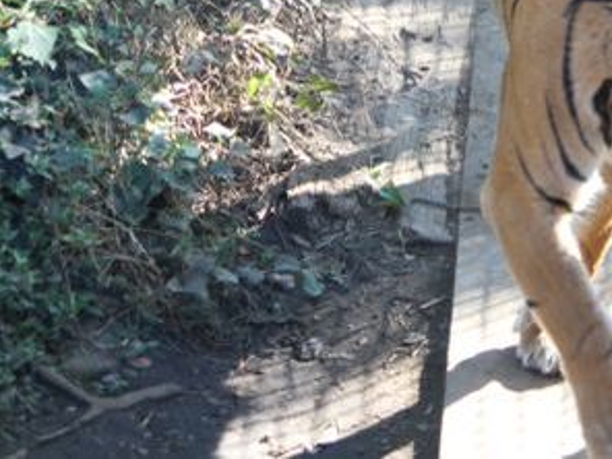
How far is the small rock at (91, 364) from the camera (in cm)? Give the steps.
Opposite edges: (64, 356), (115, 370)
Physical span ≈ 12.4 cm
Span in the image = √((115 - 64)² + (370 - 356)²) = 53 px
Focal length ≈ 1990 px
Depth = focal length · physical span / span in the image = 1990 · 12.4 / 53 = 465.6 cm
